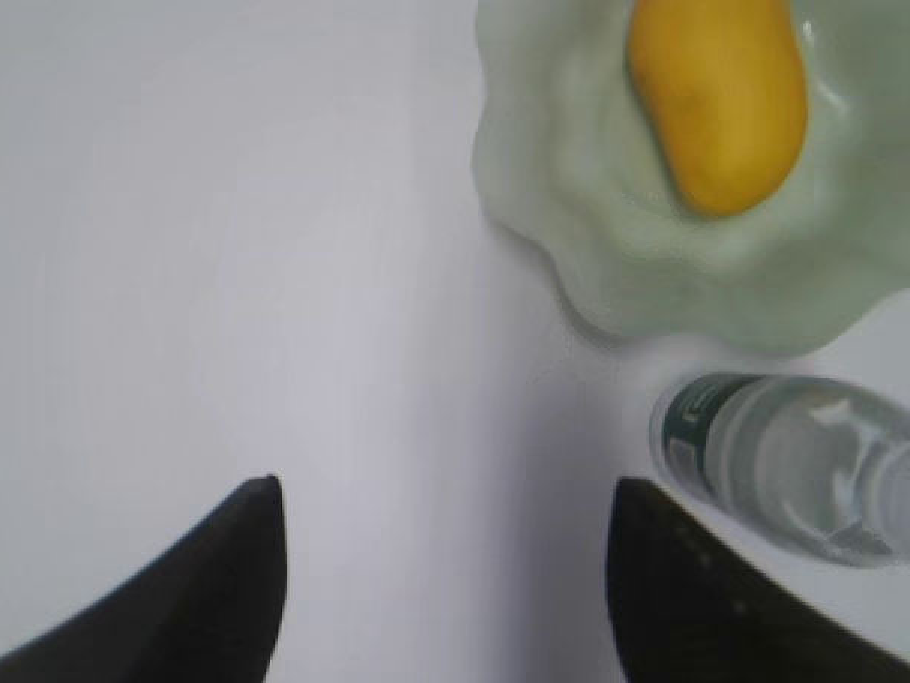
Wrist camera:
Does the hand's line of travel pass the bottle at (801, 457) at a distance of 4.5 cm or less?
no
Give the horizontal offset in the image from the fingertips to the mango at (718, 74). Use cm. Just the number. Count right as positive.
+10.8
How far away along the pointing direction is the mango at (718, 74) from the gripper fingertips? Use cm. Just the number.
20.6
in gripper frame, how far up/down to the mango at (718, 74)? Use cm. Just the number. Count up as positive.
+6.7
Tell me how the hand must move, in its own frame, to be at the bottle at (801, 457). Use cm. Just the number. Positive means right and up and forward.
(+10.1, -3.1, +8.5)
